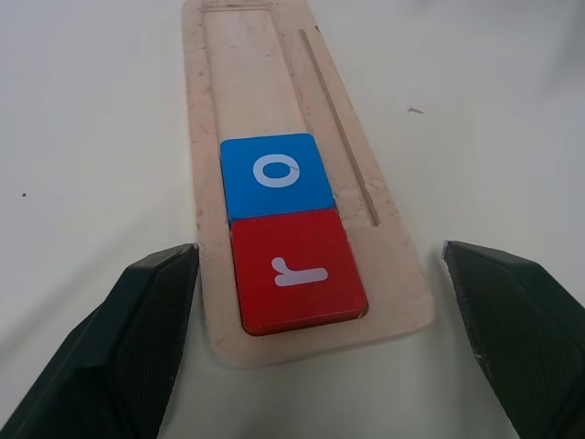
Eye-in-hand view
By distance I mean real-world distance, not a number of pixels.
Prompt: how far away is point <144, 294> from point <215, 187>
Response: 4.9 cm

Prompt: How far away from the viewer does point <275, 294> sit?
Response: 8.6 cm

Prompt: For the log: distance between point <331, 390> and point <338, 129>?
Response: 8.5 cm

